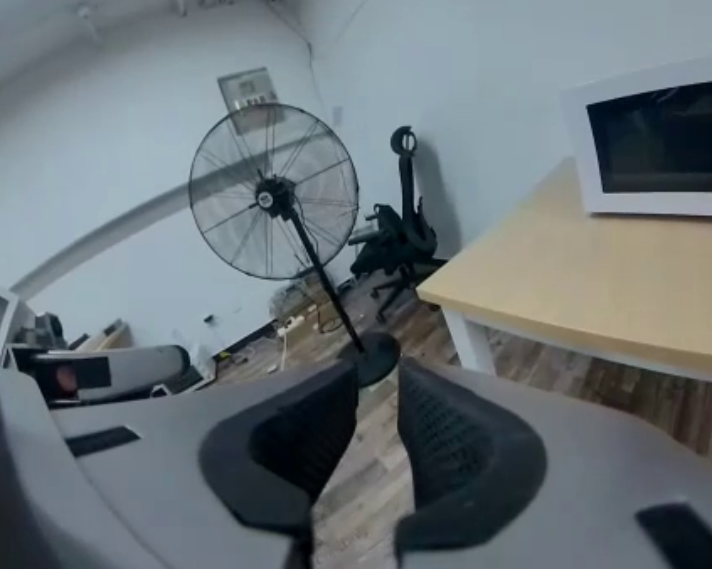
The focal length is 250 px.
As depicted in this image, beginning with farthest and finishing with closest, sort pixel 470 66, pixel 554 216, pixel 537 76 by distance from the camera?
1. pixel 470 66
2. pixel 537 76
3. pixel 554 216

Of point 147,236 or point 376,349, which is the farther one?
point 147,236

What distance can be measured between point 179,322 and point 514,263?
2838 millimetres

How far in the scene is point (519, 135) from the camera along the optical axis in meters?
1.146

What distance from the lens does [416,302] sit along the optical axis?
2.087 metres

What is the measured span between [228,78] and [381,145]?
1.683 meters

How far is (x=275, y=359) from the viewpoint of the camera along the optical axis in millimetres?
2217

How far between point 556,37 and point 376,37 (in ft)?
4.382

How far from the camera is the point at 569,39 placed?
61.7 cm

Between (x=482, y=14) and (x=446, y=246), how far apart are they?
5.716 feet

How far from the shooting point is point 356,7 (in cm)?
133.6

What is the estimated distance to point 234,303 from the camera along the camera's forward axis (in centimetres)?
257.3

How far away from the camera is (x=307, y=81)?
7.328 ft

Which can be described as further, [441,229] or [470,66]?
[441,229]

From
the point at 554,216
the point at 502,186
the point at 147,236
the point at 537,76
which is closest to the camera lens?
the point at 554,216

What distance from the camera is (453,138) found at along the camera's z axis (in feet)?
4.961

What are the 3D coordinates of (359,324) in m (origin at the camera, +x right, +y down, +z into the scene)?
(0.027, 0.335, 2.190)

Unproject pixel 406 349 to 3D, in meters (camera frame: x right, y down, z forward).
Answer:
(0.320, 0.423, 1.654)

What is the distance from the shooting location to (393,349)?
1.661 m

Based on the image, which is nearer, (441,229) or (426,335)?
(426,335)

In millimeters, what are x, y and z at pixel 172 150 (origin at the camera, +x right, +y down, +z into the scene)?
(-1716, -1155, 1906)

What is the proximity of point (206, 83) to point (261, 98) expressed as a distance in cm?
57.2

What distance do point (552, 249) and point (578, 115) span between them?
280mm
